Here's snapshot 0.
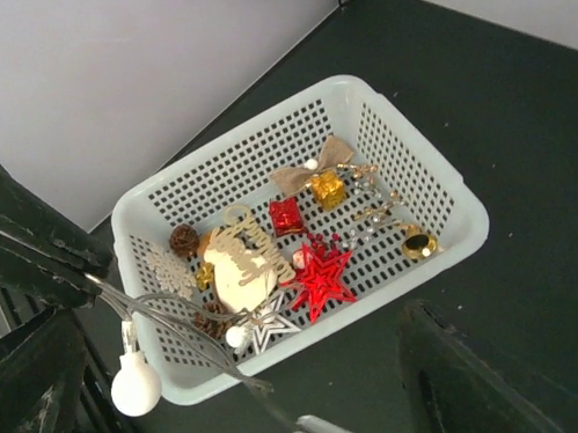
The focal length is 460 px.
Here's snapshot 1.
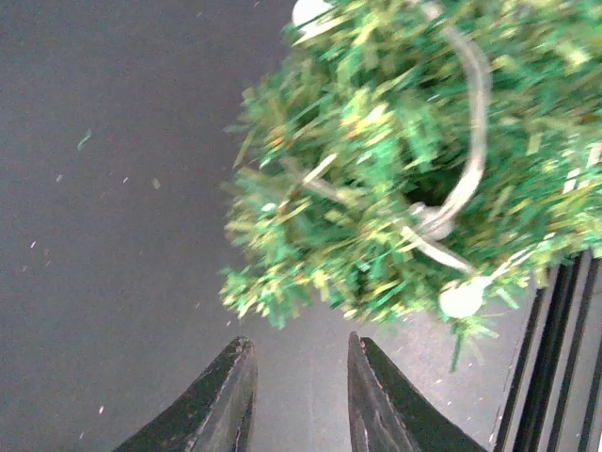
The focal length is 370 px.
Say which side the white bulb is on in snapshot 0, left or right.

Left.

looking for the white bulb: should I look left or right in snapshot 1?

Right.

